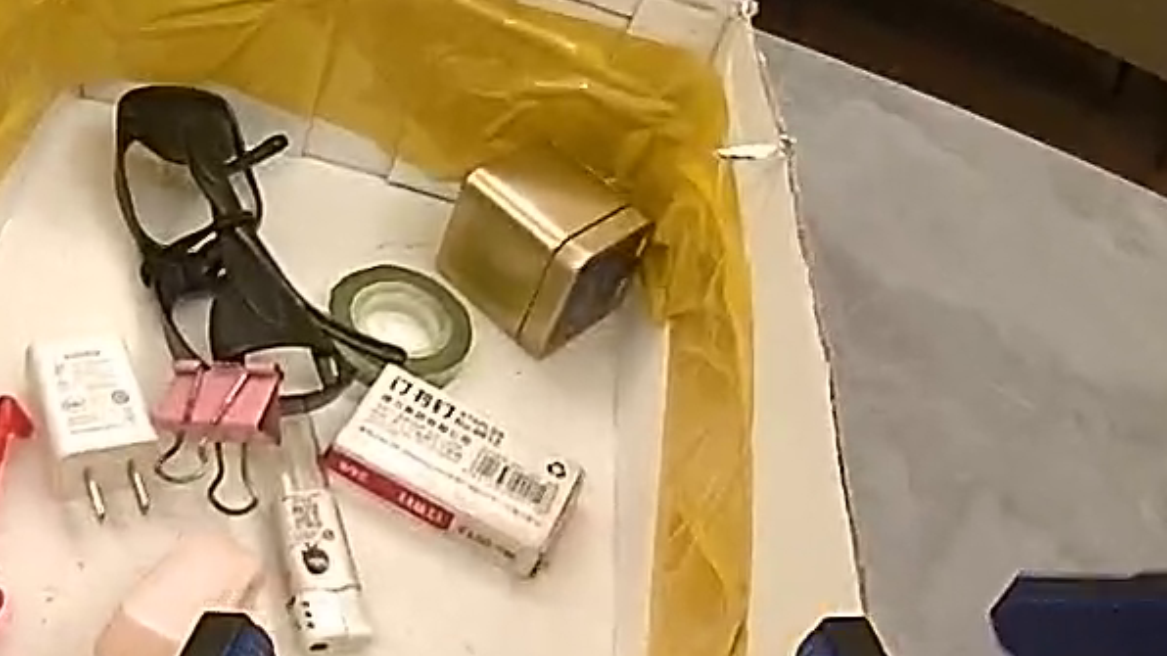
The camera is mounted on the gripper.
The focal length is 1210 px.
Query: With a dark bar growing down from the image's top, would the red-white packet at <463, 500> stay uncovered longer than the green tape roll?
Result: yes
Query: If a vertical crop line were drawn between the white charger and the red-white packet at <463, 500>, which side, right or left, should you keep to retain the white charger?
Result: left
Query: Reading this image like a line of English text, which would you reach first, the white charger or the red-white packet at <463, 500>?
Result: the white charger
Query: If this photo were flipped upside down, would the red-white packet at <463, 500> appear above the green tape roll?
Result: yes
